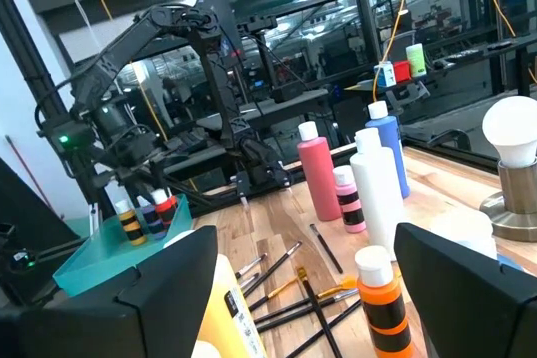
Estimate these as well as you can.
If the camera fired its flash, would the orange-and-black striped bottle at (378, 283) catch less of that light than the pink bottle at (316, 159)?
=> no
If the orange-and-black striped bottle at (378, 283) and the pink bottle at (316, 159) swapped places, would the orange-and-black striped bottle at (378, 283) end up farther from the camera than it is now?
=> yes
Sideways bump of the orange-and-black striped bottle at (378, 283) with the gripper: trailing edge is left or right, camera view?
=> left
